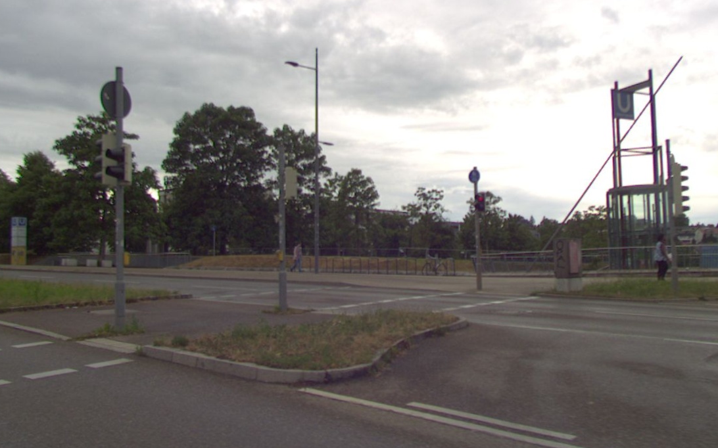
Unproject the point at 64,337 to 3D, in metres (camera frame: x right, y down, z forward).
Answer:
(-4.88, 1.83, 11.00)

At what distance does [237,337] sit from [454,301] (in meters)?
9.41

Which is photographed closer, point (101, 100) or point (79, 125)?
point (101, 100)

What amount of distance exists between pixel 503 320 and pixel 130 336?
712cm

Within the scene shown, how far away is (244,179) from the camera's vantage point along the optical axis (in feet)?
186

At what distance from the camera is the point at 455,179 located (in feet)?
65.3

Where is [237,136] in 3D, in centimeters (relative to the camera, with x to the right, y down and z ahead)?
(-1118, -789, 6097)

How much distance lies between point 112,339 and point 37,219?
1599 inches

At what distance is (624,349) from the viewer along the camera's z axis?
923cm

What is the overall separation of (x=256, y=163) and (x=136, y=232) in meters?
15.5

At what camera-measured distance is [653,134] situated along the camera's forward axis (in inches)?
1493

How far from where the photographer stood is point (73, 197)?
148 feet

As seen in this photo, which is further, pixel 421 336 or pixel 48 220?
pixel 48 220

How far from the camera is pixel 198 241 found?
2155 inches

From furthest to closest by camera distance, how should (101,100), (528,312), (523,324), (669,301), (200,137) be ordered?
(200,137)
(669,301)
(528,312)
(523,324)
(101,100)

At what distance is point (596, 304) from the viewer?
1657 centimetres

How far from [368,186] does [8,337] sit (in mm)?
60136

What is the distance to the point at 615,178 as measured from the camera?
3813 cm

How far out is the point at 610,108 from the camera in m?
38.5

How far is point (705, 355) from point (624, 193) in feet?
103

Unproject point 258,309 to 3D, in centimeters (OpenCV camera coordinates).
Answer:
(-246, 206, 1621)

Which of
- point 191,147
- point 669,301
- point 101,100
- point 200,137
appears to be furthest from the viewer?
point 200,137

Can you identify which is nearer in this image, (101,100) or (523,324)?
(101,100)
